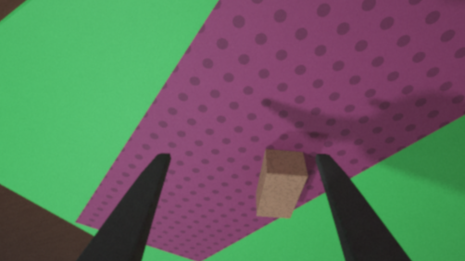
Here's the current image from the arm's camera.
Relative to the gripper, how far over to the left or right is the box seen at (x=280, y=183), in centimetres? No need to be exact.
4 to the right
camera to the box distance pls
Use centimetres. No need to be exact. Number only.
24
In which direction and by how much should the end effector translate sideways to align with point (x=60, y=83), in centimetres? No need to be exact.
16 to the left
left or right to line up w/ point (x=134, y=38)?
left
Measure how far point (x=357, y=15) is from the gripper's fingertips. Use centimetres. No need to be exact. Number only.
12
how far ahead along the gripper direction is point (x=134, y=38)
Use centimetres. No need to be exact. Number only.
9
